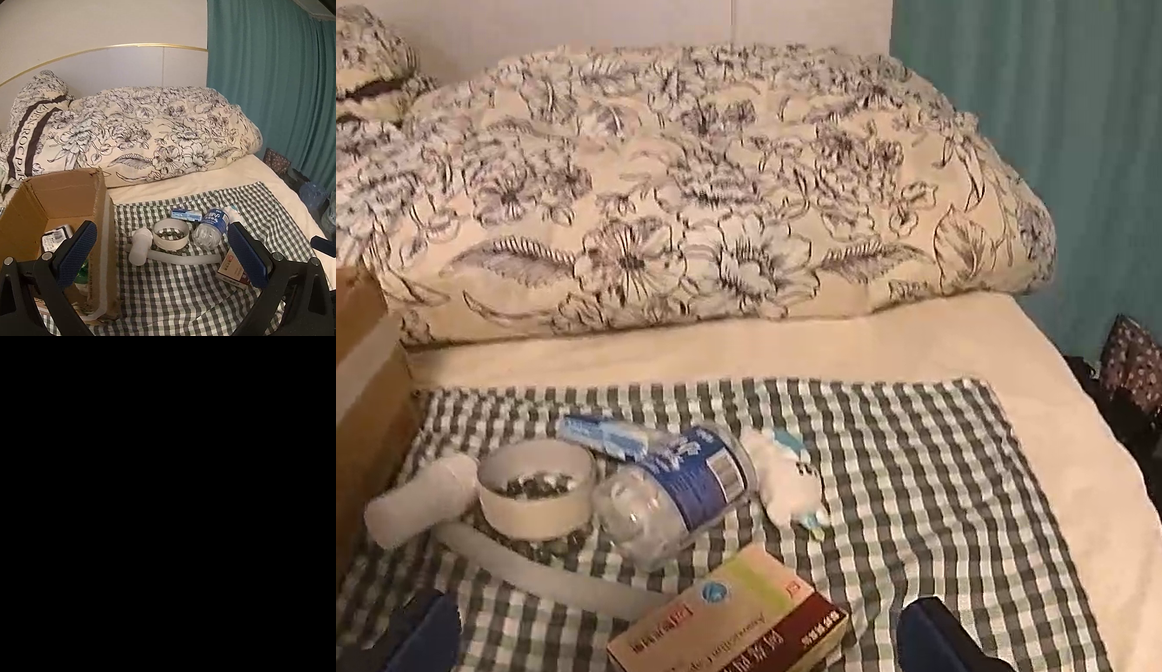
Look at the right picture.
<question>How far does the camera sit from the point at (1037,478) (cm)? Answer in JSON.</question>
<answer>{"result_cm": 35.9}</answer>
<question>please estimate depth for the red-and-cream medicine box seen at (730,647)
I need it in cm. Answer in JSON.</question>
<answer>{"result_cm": 22.7}</answer>
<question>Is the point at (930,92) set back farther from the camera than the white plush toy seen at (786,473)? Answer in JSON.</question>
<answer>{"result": true}</answer>
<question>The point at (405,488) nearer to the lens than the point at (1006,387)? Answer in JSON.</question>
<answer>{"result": true}</answer>
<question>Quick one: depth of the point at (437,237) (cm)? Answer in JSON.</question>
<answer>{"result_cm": 45.8}</answer>
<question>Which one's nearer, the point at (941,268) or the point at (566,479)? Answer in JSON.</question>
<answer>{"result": "point at (566,479)"}</answer>
